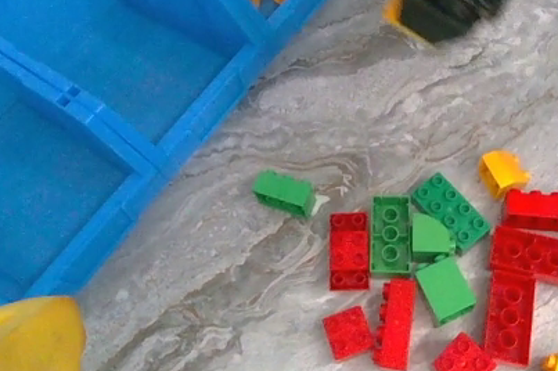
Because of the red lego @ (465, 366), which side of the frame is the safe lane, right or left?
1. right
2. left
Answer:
2
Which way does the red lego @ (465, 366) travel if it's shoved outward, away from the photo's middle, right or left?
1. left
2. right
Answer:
2
